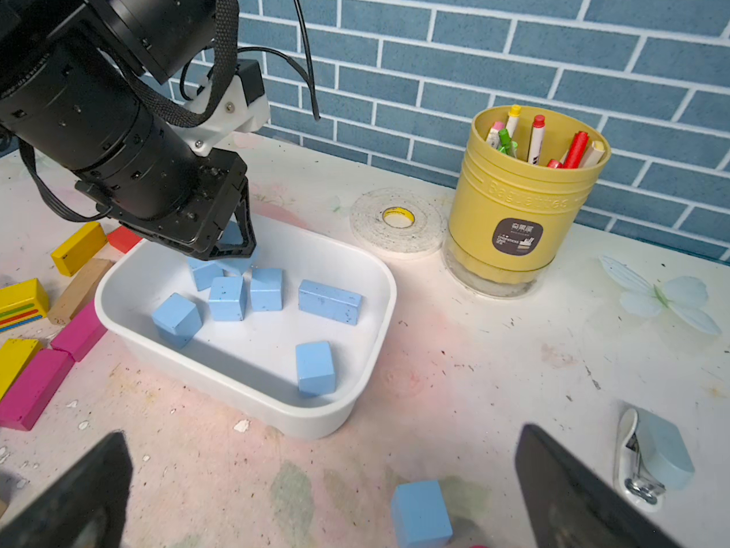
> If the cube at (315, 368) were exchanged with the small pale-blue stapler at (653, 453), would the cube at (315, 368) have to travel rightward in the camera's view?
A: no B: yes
B
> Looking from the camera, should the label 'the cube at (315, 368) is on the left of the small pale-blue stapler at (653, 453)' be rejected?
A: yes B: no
B
